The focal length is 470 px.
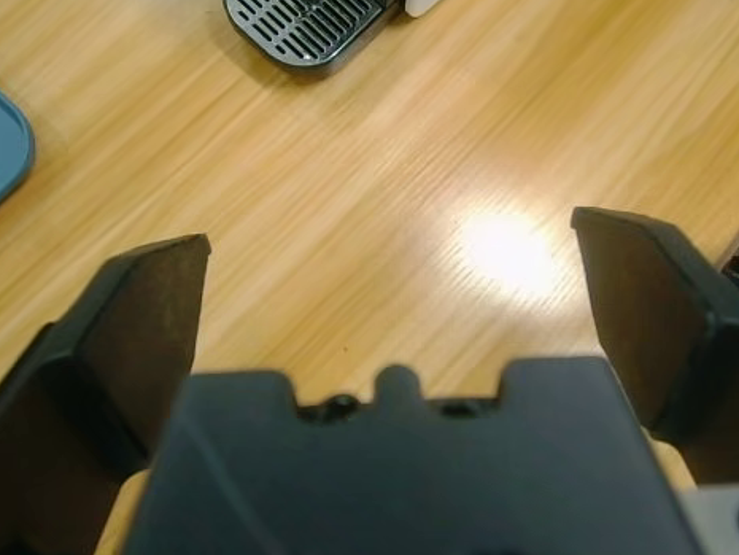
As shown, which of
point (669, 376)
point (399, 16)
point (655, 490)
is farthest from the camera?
point (399, 16)

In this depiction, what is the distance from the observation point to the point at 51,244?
288 millimetres

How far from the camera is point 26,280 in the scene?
0.284 meters

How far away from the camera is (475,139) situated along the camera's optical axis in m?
0.320

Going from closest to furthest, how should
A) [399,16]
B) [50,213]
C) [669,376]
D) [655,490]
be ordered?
[655,490]
[669,376]
[50,213]
[399,16]

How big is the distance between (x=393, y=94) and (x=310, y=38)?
0.209 feet

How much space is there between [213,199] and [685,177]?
32.8cm

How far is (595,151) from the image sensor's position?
0.327 m

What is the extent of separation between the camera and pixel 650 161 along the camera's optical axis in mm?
330

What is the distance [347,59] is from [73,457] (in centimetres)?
29.1

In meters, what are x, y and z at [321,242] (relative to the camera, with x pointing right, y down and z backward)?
(-0.030, -0.022, -0.303)

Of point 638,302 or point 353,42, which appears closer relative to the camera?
point 638,302

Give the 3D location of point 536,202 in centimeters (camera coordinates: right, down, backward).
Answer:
(11.5, -5.1, -31.9)

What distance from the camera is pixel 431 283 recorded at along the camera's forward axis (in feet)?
1.004

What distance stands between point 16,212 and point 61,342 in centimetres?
27.2

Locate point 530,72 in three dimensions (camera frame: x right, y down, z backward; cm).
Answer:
(11.4, -14.6, -33.0)

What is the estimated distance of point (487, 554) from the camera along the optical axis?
4.2 centimetres

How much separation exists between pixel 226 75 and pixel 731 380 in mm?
317

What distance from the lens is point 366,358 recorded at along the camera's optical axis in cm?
29.7

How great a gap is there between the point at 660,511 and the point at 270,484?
3.8 cm

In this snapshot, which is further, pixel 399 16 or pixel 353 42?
pixel 399 16

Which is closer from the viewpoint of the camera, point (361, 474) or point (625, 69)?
point (361, 474)

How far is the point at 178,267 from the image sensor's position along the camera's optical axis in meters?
0.110
